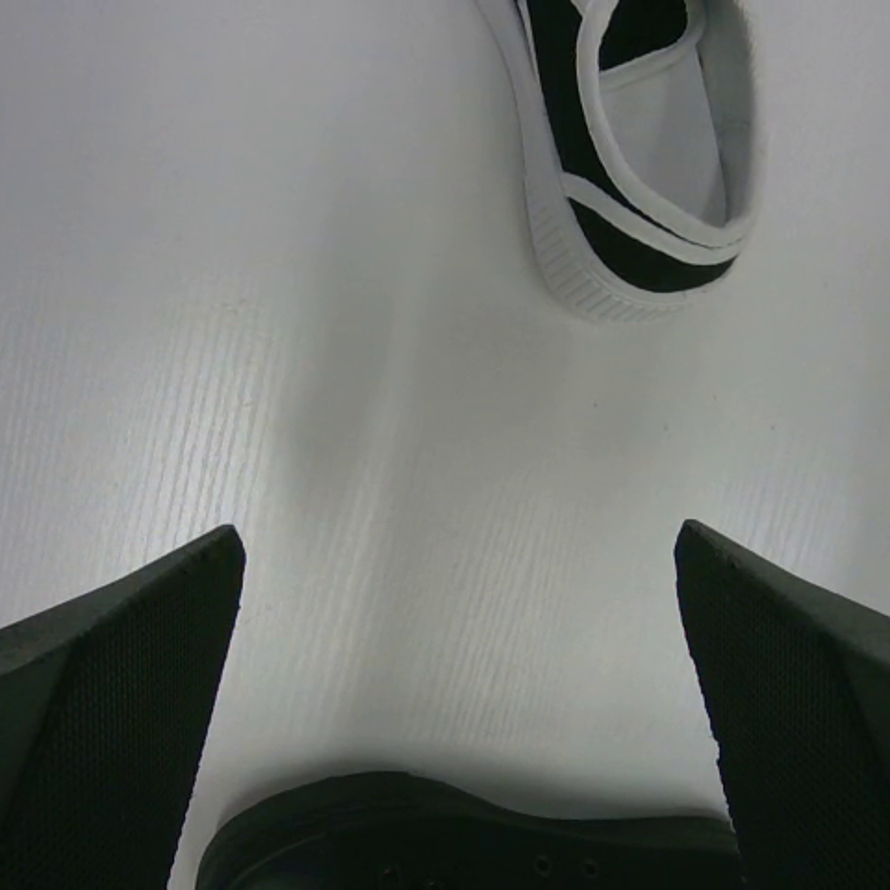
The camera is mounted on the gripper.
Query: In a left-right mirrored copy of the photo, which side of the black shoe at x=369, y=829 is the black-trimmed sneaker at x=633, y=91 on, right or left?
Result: left
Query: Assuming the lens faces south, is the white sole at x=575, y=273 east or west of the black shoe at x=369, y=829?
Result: west
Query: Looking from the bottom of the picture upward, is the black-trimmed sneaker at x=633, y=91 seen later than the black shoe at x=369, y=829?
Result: yes
